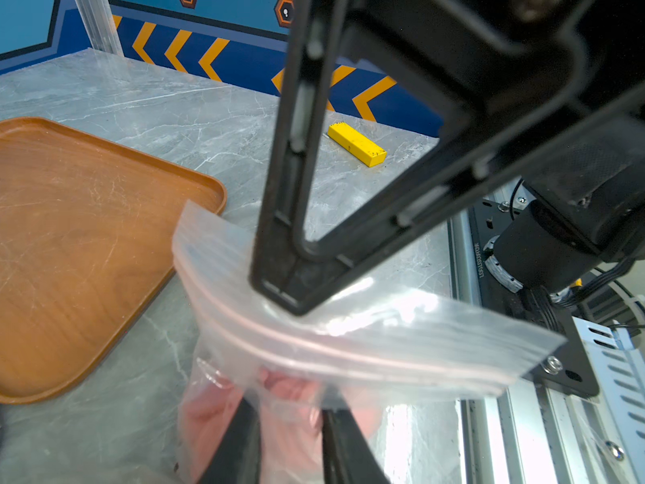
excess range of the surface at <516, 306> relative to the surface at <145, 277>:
48 millimetres
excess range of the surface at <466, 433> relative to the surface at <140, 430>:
39 millimetres
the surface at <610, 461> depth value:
199 millimetres
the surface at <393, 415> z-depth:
187 millimetres
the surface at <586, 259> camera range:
218 millimetres
